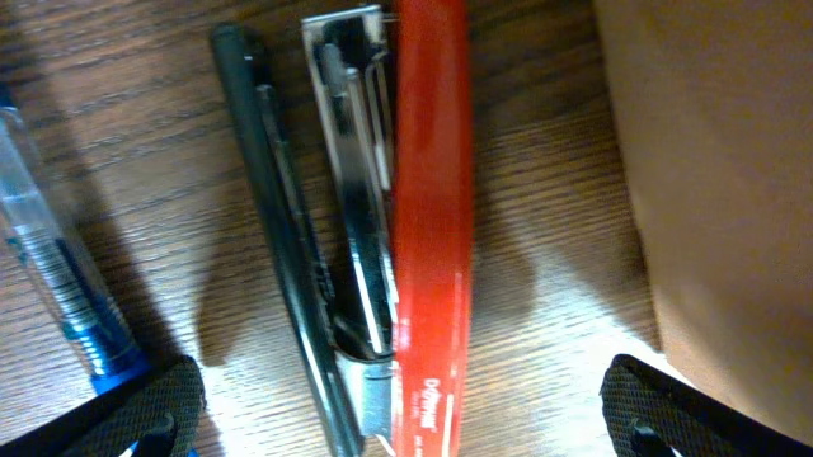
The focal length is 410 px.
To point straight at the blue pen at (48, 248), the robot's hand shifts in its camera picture up.
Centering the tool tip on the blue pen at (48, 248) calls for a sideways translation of 7 centimetres to the left.
